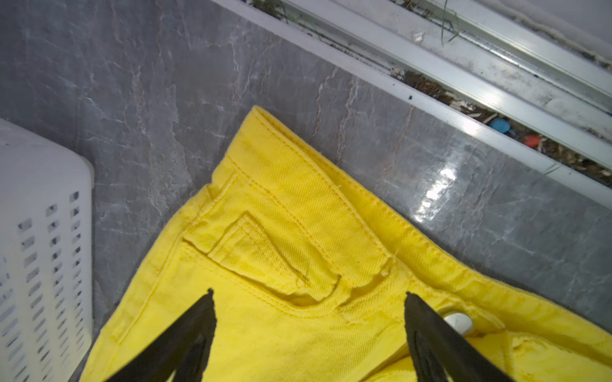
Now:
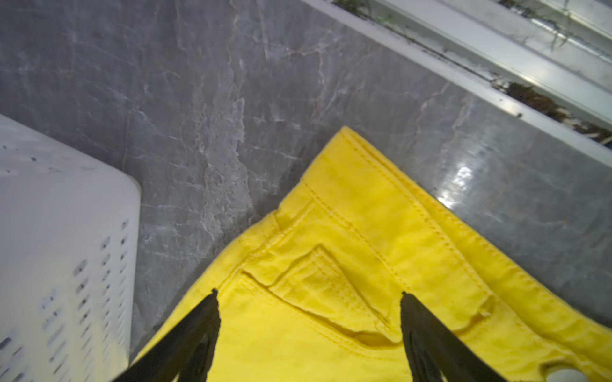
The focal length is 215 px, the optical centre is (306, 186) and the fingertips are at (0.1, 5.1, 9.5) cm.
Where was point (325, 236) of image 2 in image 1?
[248, 203]
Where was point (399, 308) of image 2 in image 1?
[316, 269]
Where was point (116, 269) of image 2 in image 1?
[68, 239]
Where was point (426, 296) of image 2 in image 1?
[336, 256]
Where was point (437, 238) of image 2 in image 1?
[341, 203]
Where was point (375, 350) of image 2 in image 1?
[304, 309]
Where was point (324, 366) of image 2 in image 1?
[267, 330]
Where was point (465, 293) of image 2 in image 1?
[367, 255]
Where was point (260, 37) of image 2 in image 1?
[183, 31]
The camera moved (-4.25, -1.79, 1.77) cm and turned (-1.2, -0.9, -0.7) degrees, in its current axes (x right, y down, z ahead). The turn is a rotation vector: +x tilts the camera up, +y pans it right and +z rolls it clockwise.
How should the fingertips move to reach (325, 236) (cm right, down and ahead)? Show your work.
In image 1: (248, 203)
Lens distortion: small
Without the rotation = (248, 203) rotated by (1.2, 0.9, 0.7) degrees = (252, 198)
Disparity in x = 252 - 325 = -73 px
Pixels from centre = 252 - 306 = -54 px
Depth = (focal length * move right - pixels from centre * move ahead) / disparity = (215 * (-4.25) - (-54) * 1.77) / (-73) = (-913.75 - (-95.58)) / (-73) = -818.17 / (-73) = 11.2 cm
Right of the camera ≈ 1.0 cm
Down from the camera ≈ 2.4 cm
Offset = (right, down, depth) - fingertips = (1.0, 2.4, 11.2) - (0.1, 5.1, 9.5) = (0.9, -2.7, 1.7) cm
If I closed now, would that point be between the fingertips? no
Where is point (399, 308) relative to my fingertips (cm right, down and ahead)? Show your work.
In image 1: (316, 269)
Lens distortion: small
Without the rotation = (316, 269) rotated by (1.2, 0.9, 0.7) degrees = (318, 264)
Disparity in x = 318 - 399 = -81 px
Pixels from centre = 318 - 306 = 12 px
Depth = (focal length * move right - pixels from centre * move ahead) / disparity = (215 * (-4.25) - 12 * 1.77) / (-81) = (-913.75 - 21.24) / (-81) = -934.99 / (-81) = 11.5 cm
Right of the camera ≈ 5.0 cm
Down from the camera ≈ 6.1 cm
Offset = (right, down, depth) - fingertips = (5.0, 6.1, 11.5) - (0.1, 5.1, 9.5) = (4.9, 1.0, 2.0) cm
If I closed now, would that point be between the fingertips? no
